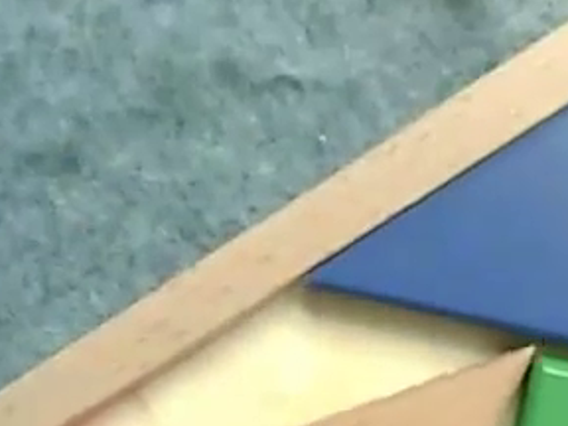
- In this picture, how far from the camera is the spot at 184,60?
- about 14.0 centimetres
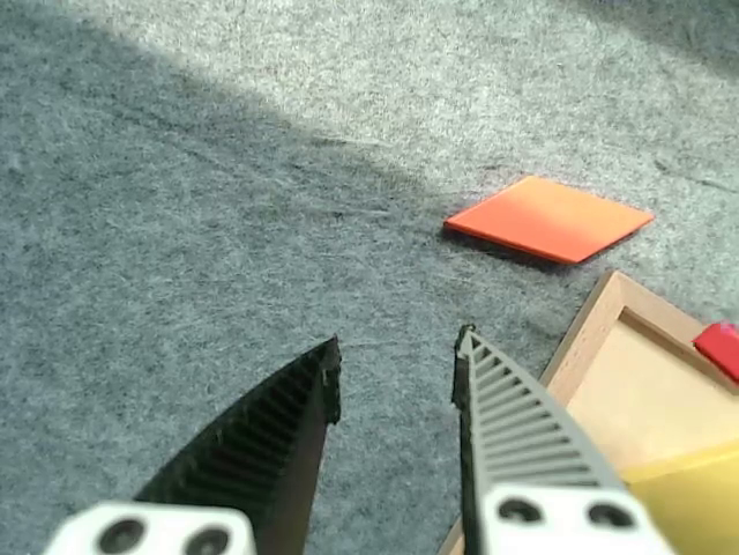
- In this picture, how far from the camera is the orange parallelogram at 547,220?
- about 18.2 centimetres
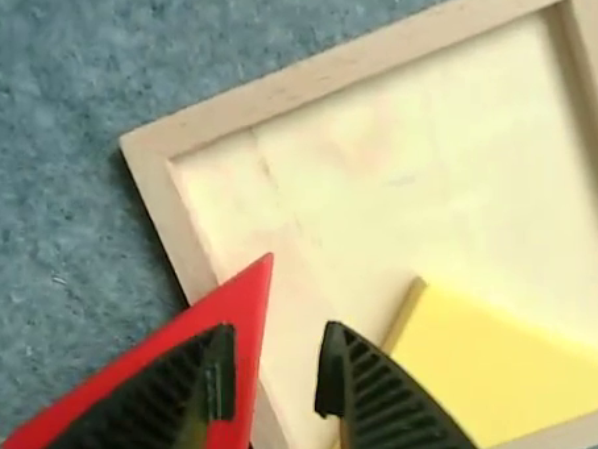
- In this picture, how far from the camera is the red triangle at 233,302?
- about 14.8 centimetres
